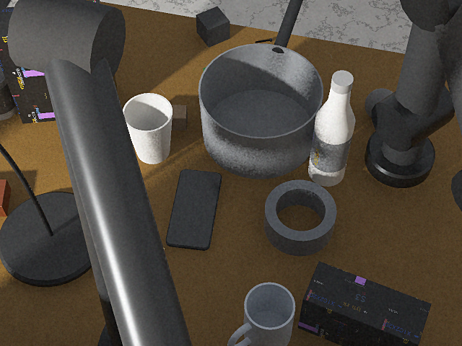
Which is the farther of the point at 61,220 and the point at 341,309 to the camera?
the point at 61,220

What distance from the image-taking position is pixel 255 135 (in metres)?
1.266

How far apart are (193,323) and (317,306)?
0.643ft

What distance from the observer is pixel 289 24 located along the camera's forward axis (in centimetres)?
125.1

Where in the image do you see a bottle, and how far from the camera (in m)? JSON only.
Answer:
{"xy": [333, 133], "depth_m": 1.097}

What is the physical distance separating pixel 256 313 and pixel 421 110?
1.253 feet

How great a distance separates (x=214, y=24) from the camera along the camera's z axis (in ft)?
4.462

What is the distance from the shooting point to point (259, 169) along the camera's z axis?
1195 millimetres

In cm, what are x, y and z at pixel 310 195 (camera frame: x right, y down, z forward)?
(12.4, 3.6, 116.1)

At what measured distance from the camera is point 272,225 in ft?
3.656

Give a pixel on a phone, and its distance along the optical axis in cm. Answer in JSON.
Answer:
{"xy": [194, 210], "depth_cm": 117.8}

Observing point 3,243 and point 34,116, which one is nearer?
point 3,243

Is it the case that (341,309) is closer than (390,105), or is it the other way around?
(341,309)

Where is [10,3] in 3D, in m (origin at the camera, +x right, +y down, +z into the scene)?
(-0.796, -0.611, 2.671)

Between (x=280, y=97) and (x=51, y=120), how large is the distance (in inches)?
15.88

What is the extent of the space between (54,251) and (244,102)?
423 millimetres

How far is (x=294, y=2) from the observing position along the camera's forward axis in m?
1.268

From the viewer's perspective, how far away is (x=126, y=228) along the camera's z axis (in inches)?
20.12

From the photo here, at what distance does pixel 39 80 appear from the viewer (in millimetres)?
1204
